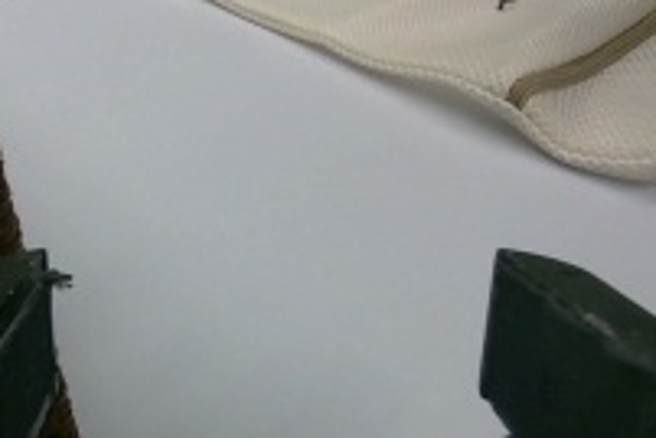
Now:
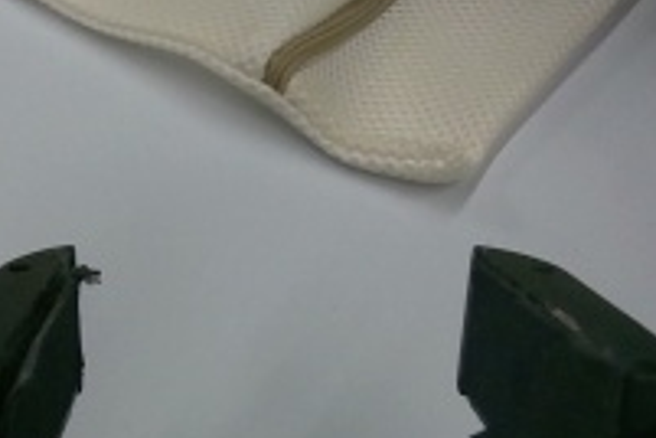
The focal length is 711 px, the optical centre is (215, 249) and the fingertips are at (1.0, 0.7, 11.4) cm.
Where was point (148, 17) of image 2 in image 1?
[414, 57]
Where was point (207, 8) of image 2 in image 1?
[460, 53]
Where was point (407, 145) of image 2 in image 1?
[620, 148]
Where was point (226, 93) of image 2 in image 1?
[474, 113]
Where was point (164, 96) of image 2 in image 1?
[425, 111]
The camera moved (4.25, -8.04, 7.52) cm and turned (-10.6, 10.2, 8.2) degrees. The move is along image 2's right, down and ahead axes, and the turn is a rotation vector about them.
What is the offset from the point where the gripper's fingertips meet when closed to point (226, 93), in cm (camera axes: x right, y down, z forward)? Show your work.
Match in image 1: (474, 113)
Lens distortion: small
With the camera's turn undone = (474, 113) rotated by (10.6, -10.2, -8.2) degrees = (317, -48)
Parallax in y = -48 - 93 = -141 px
Pixels from centre = -48 - 249 = -297 px
Depth = (focal length * move down - pixels from centre * move ahead) / parallax = (711 * (-8.04) - (-297) * 7.52) / (-141) = (-5716.44 - (-2233.44)) / (-141) = -3483 / (-141) = 24.7 cm
Right of the camera = (x - centre x) * depth / focal length = (226 - 215) * 24.7 / 711 = 0.4 cm
Down from the camera = (y - centre y) * depth / focal length = (93 - 249) * 24.7 / 711 = -5.4 cm
Offset = (right, down, depth) - fingertips = (0.4, -5.4, 24.7) - (1.0, 0.7, 11.4) = (-0.6, -6.1, 13.3) cm
Between the fingers? no
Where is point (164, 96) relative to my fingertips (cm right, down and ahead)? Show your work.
Match in image 1: (425, 111)
Lens distortion: small
With the camera's turn undone = (425, 111) rotated by (10.6, -10.2, -8.2) degrees = (269, -46)
Parallax in y = -46 - 96 = -142 px
Pixels from centre = -46 - 249 = -295 px
Depth = (focal length * move down - pixels from centre * move ahead) / parallax = (711 * (-8.04) - (-295) * 7.52) / (-142) = (-5716.44 - (-2218.4)) / (-142) = -3498.04 / (-142) = 24.6 cm
Right of the camera = (x - centre x) * depth / focal length = (164 - 215) * 24.6 / 711 = -1.8 cm
Down from the camera = (y - centre y) * depth / focal length = (96 - 249) * 24.6 / 711 = -5.3 cm
Offset = (right, down, depth) - fingertips = (-1.8, -5.3, 24.6) - (1.0, 0.7, 11.4) = (-2.8, -6.0, 13.2) cm
Between the fingers? no
